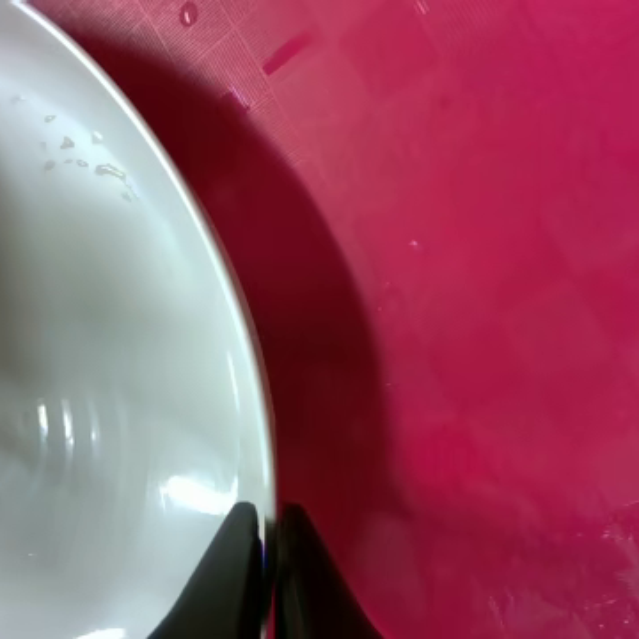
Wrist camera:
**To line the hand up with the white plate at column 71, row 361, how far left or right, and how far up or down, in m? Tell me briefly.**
0.041 meters to the left and 0.012 meters up, roughly.

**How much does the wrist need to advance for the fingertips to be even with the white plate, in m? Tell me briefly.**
Estimated 0.035 meters.

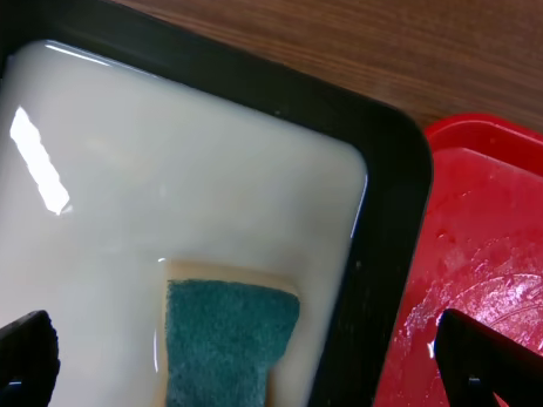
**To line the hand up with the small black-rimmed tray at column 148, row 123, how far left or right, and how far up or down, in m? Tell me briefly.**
0.043 meters to the left and 0.027 meters up, roughly.

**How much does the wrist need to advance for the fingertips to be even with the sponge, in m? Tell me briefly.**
Estimated 0.041 meters.

